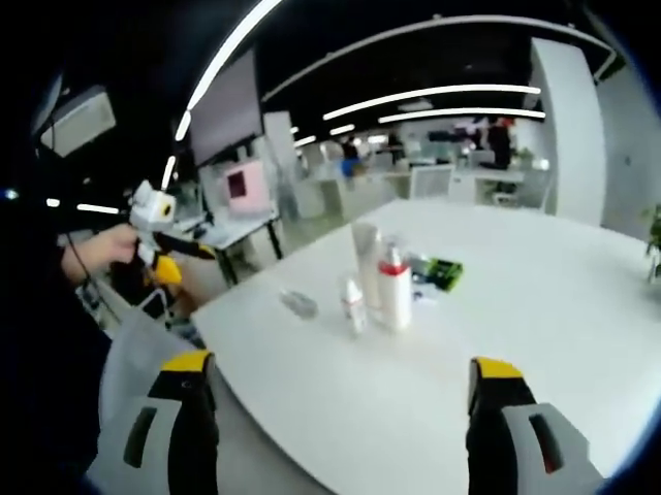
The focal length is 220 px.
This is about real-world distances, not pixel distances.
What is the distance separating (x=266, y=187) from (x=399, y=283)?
64.9cm

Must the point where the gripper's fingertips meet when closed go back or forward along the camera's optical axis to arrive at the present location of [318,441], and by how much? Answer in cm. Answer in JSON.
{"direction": "forward", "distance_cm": 7.5}

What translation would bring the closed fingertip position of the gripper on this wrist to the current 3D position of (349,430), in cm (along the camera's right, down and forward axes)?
(-0.4, 16.1, 8.6)

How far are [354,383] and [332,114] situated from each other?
18.783 ft

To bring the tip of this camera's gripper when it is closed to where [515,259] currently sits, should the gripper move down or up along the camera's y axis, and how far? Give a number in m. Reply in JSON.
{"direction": "up", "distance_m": 0.053}

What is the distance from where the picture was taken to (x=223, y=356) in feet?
1.18

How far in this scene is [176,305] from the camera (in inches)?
51.11

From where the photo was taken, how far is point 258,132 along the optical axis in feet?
1.81

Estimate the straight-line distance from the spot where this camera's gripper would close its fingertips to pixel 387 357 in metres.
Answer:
0.22

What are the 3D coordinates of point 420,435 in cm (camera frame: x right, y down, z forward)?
(9.3, 21.3, 18.7)

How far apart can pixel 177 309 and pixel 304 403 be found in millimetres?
1621

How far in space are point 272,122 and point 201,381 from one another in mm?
5223

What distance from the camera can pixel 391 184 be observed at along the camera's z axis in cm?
259.9

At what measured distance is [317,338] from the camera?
0.38 meters

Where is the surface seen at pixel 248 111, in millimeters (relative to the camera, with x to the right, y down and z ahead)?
(-302, -467, 535)

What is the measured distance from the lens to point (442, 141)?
12.880ft

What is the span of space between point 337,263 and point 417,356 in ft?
1.28

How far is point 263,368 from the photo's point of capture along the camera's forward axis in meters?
0.33

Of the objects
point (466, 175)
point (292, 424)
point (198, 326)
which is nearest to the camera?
point (292, 424)

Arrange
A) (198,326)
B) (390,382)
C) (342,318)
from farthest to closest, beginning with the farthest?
(198,326) > (342,318) > (390,382)

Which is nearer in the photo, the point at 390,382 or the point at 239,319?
the point at 390,382

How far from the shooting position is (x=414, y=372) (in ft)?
0.91

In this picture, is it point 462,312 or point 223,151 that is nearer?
point 462,312

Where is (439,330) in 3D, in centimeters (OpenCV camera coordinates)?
(16.5, 12.4, 33.8)

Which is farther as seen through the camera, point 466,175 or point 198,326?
point 466,175

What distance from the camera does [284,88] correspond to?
10.480 feet

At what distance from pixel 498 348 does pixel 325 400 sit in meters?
0.28
